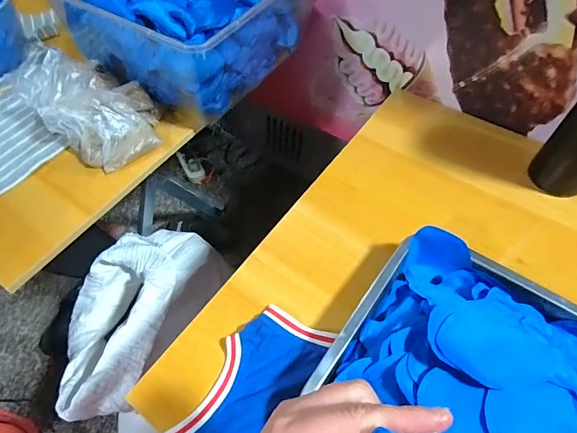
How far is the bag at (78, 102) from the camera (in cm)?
53.7
